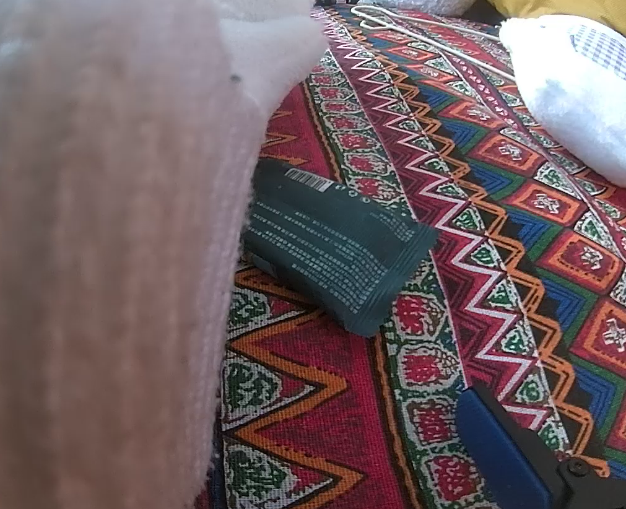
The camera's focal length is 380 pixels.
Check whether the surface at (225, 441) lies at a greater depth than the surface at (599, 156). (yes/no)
No.
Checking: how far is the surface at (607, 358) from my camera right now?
Looks like 10.9cm.
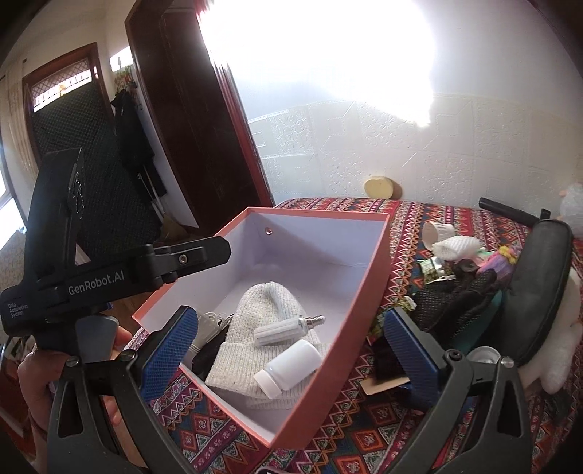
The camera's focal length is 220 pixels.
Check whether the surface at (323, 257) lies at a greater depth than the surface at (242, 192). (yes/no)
No.
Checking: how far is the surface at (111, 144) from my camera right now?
Looks like 142.8cm.
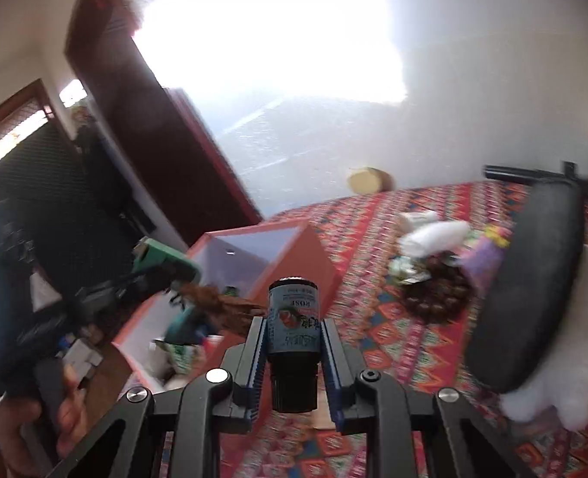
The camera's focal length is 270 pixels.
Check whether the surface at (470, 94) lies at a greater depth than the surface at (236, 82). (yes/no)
No.
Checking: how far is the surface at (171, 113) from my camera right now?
Looks like 92.4cm.
